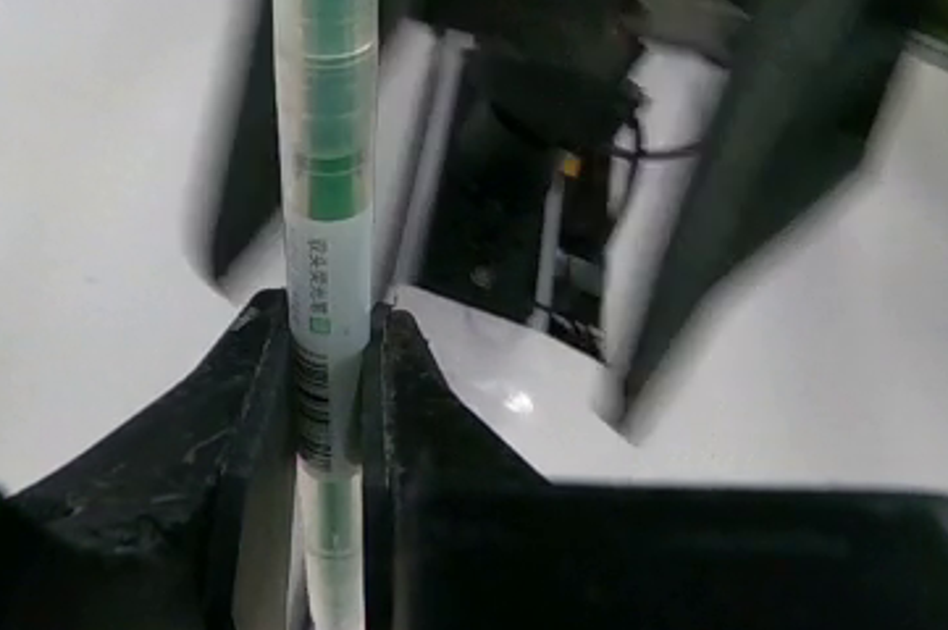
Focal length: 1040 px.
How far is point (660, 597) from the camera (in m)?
0.032
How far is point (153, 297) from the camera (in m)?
0.518
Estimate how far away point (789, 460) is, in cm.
58.3
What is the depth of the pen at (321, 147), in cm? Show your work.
True size ≈ 1.0 cm
Opposite edges: (279, 147), (371, 147)
Size in the image = 371 − 279 = 92 px
Depth = focal length × true size ÷ size in the image = 1040 × 1.0 ÷ 92 = 11.3 cm
